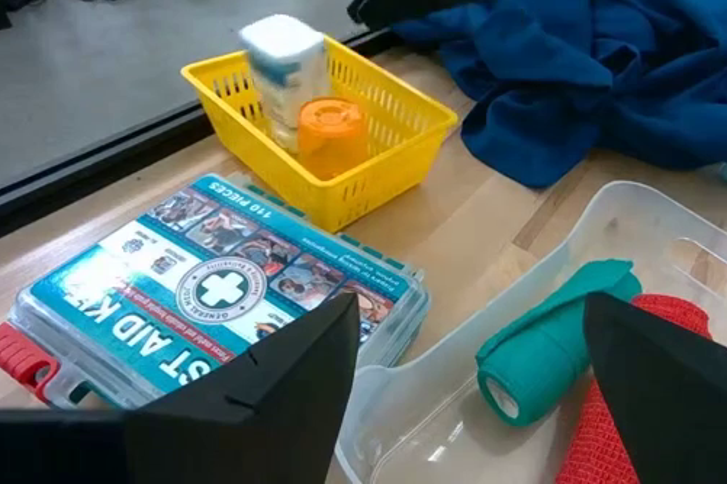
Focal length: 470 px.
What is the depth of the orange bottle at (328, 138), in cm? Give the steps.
Real size ~ 3.8 cm
Opposite edges: (297, 140), (365, 136)
Apparent size = sqrt((365 - 297)**2 + (140 - 136)**2) = 68 px
Distance from the camera = focal length * real size / apparent size = 470 * 3.8 / 68 = 26.3 cm
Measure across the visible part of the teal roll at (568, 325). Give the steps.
Real size ~ 9.7 cm
Opposite edges: (489, 405), (632, 262)
Apparent size = sqrt((632 - 489)**2 + (405 - 262)**2) = 202 px
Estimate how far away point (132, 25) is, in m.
2.12
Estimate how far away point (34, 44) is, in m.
1.91
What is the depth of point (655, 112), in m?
0.36
